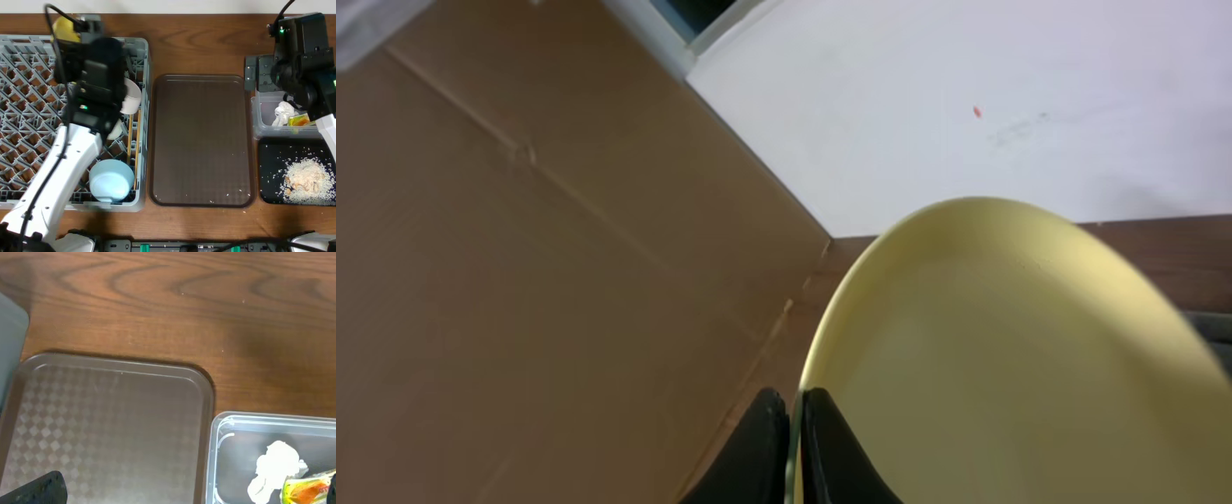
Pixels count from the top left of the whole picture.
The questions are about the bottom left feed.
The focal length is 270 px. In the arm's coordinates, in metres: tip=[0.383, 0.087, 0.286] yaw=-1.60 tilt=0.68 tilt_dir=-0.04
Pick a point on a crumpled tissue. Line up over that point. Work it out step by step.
Crumpled tissue: at (274, 470)
Spot straight below the gripper: (192, 474)
Offset right in the image ≈ 0.108 m
Offset up in the image ≈ 0.008 m
Image right, in the arm's axes = (cos(yaw), sin(yaw)) = (cos(-1.60), sin(-1.60)) = (-0.029, -1.000)
Image up, in the arm's axes = (-sin(yaw), cos(yaw)) = (1.000, -0.029)
Move = offset right × image right + offset up × image up = 0.108 × (-0.029, -1.000) + 0.008 × (1.000, -0.029) = (0.005, -0.108) m
Goal = tip + move = (0.383, 0.087) + (0.005, -0.108) = (0.388, -0.021) m
Distance to move = √(0.005² + (-0.108)²) = 0.108 m
Already lined up (within 0.02 m)? 0.108 ≥ 0.02, so no
